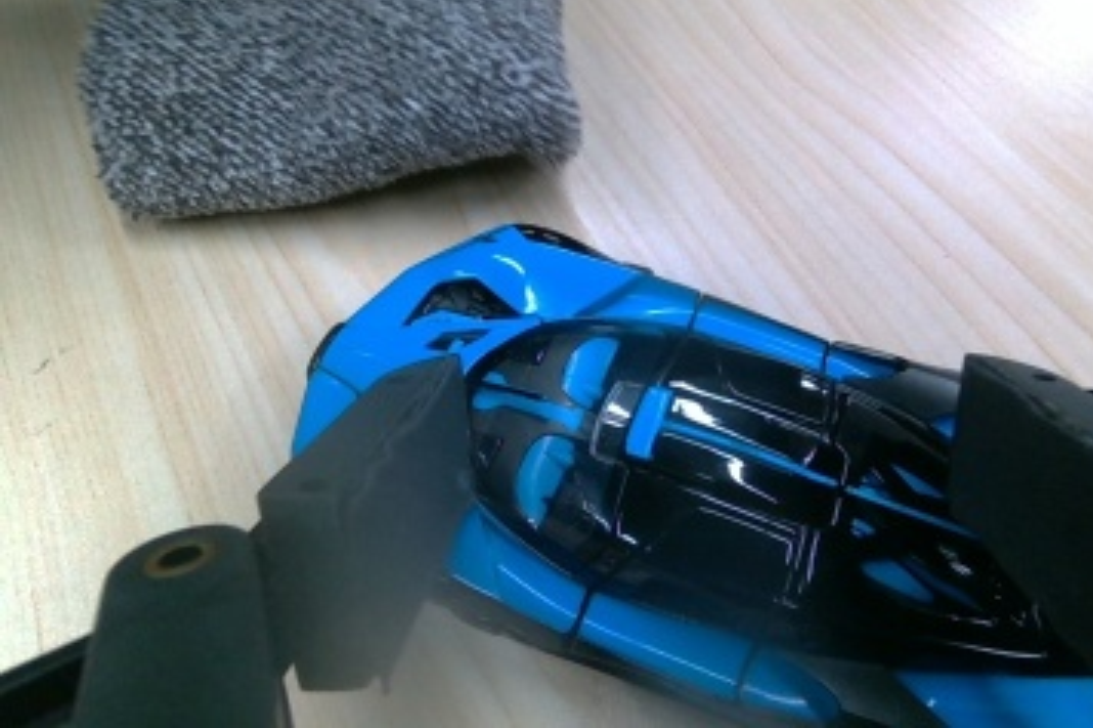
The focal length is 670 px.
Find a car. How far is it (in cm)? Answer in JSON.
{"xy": [584, 299], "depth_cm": 11.9}
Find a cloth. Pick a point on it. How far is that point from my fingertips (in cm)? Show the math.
Where the fingertips would meet: at (702, 397), depth ~ 11.2 cm
Cloth: at (308, 84), depth ~ 13.9 cm
Forward = object depth - fingertip depth = 13.9 - 11.2 = 2.7 cm
Right of the fingertips ~ -8.0 cm
Down from the fingertips ~ -6.4 cm
Total distance = sqrt(forward**2 + right**2 + down**2) = sqrt(2.7**2 + (-8.0)**2 + (-6.4)**2) = 10.6 cm
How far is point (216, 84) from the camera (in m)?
0.14
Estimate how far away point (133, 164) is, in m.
0.14
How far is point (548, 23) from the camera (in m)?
0.14
